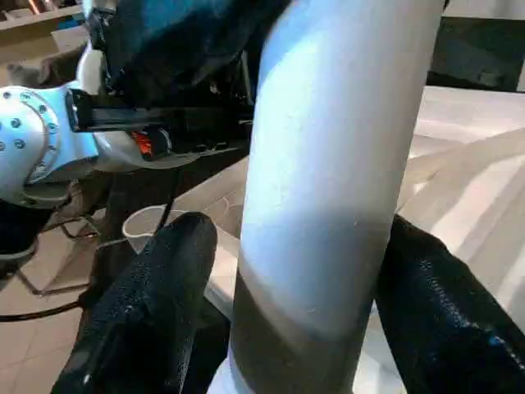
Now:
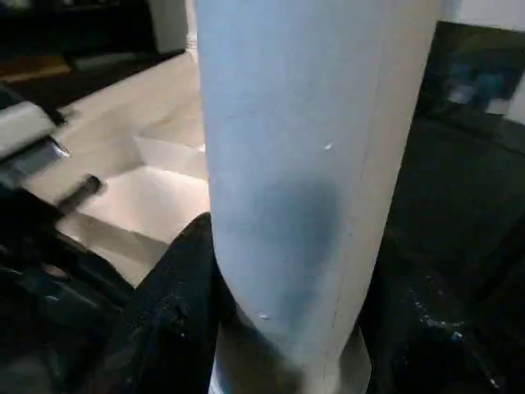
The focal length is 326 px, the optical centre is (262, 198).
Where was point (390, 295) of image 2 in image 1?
on the gripper
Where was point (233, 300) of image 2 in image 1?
on the gripper
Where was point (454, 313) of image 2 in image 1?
on the gripper
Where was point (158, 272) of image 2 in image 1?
on the gripper
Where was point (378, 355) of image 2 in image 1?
on the gripper
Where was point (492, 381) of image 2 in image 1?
on the gripper
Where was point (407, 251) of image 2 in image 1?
on the gripper
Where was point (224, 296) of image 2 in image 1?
on the gripper
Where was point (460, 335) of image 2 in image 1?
on the gripper
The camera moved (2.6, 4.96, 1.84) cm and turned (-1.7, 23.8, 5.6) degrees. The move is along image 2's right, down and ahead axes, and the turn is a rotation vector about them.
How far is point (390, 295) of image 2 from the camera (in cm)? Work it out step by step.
Match in image 1: it moves with the camera, so can't triangulate
Estimated depth ~ 6.5 cm
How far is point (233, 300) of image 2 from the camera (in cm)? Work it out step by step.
Match in image 1: it moves with the camera, so can't triangulate
Estimated depth ~ 7.0 cm
